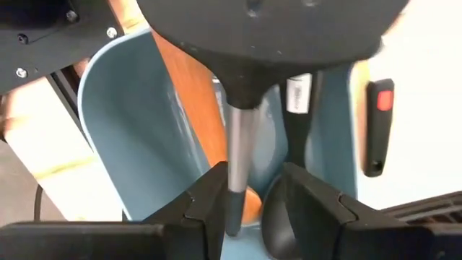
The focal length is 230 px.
[request] State the gripper-frame displacement from the fingertips to the tub-leaning turner near (274, 29).
1) right 0.0 inches, down 2.3 inches, back 1.2 inches
2) right 0.0 inches, up 2.3 inches, back 1.2 inches
[reply] 2
